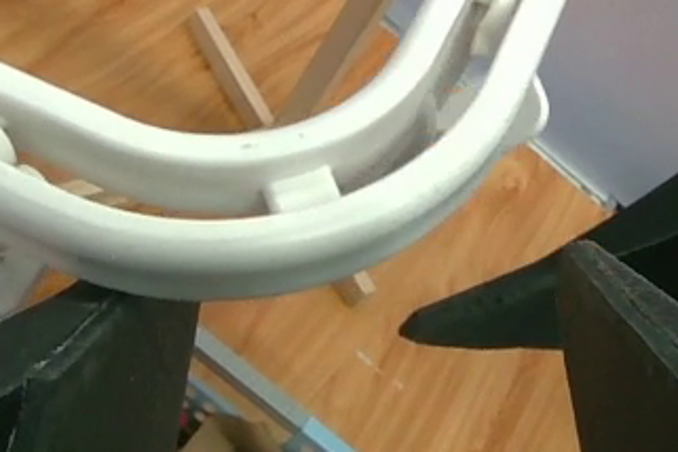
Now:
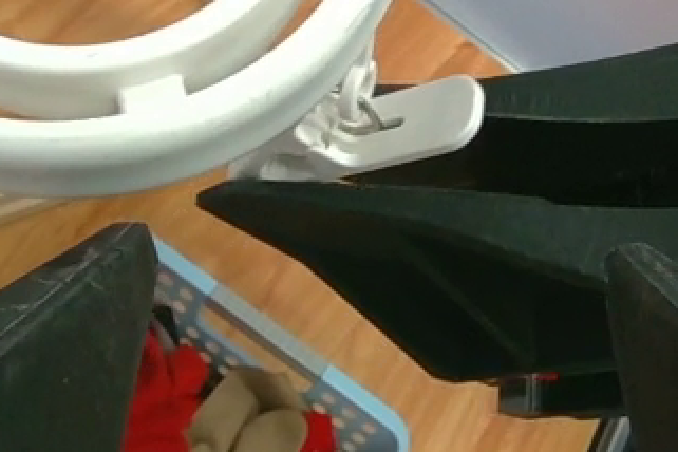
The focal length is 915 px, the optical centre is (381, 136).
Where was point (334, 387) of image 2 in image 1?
[314, 439]
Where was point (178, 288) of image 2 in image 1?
hidden
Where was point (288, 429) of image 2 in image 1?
out of view
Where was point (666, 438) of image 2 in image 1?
on the gripper
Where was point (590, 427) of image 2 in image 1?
out of view
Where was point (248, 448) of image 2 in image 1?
out of view
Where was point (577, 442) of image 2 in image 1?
out of view
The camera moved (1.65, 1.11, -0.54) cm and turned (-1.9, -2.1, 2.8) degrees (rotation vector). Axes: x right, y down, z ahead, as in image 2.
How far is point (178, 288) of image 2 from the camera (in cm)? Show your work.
In image 1: hidden, so can't triangulate
Depth by eye ≈ 52.6 cm
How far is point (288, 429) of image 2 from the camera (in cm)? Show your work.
In image 1: out of view, so can't triangulate
Depth by eye ≈ 50.8 cm
